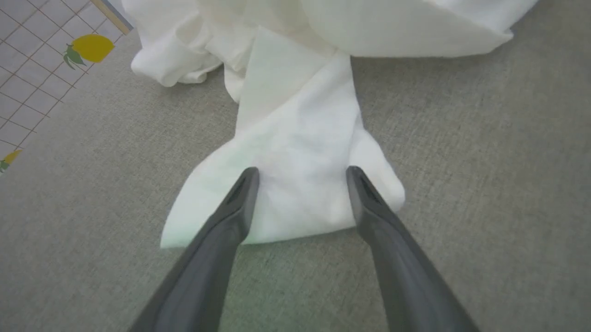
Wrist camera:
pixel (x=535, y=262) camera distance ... 83 mm
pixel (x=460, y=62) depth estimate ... 126 mm
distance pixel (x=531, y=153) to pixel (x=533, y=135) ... 10 mm
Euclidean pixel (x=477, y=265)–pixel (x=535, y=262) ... 22 mm
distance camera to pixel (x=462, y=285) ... 85 mm
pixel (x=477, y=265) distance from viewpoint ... 87 mm
